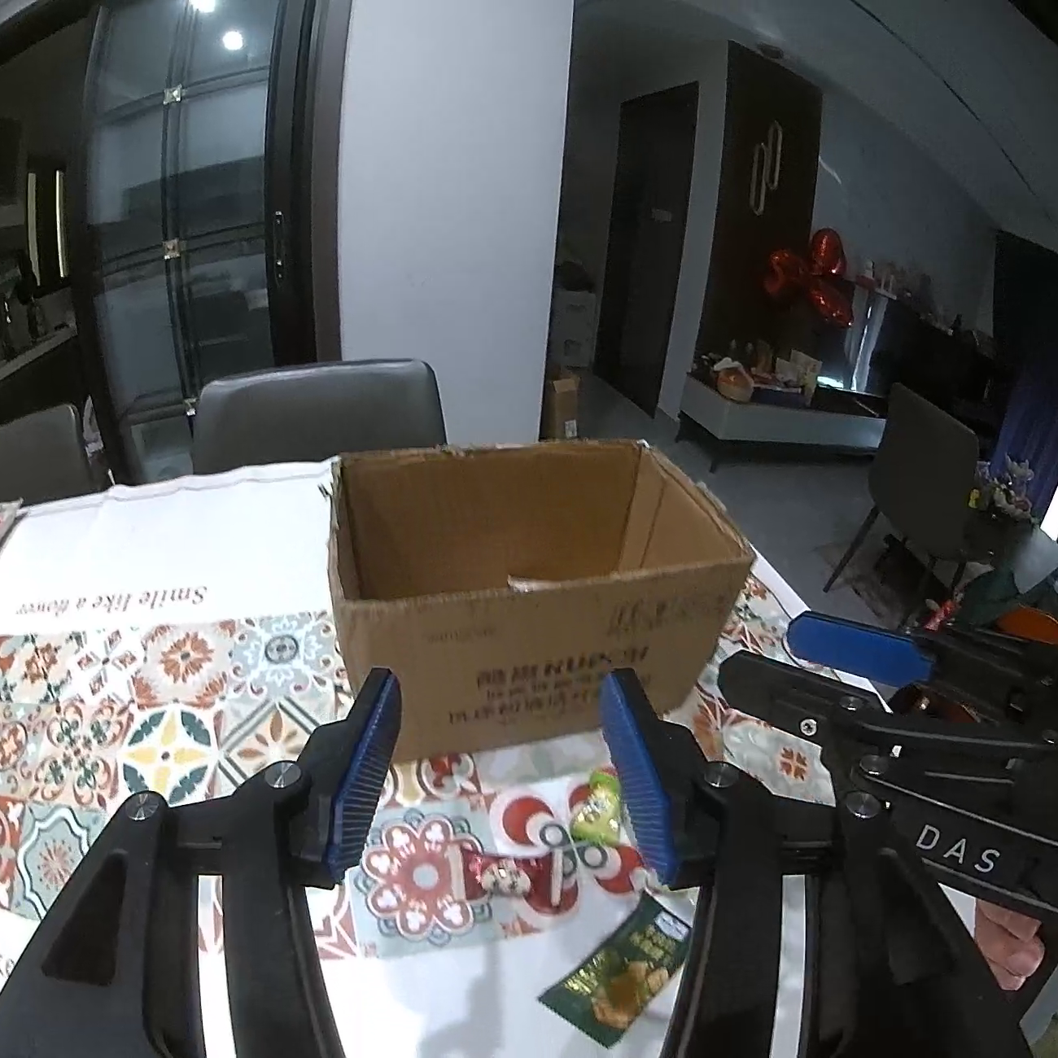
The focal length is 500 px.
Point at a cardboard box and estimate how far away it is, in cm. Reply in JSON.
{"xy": [459, 611], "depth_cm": 22.6}
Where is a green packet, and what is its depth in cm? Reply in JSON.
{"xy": [636, 946], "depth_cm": 20.5}
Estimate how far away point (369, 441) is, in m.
0.679
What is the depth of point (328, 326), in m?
1.193
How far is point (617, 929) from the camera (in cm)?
21.7
